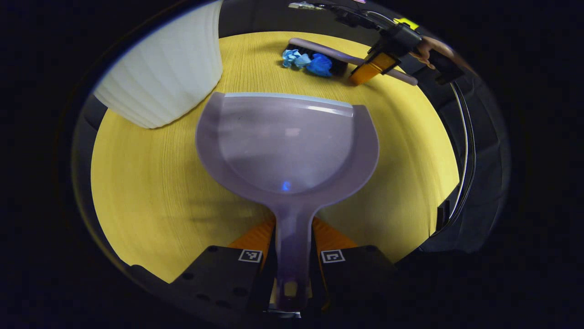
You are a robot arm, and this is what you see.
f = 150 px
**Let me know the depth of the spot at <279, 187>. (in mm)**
~165 millimeters

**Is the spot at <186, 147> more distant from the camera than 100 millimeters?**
yes

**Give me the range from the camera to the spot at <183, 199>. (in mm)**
~148 millimeters

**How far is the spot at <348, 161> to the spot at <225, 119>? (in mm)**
~174 millimeters

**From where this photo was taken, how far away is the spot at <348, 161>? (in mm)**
~181 millimeters

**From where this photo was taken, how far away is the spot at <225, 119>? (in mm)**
~170 millimeters

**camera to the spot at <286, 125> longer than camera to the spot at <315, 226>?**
yes

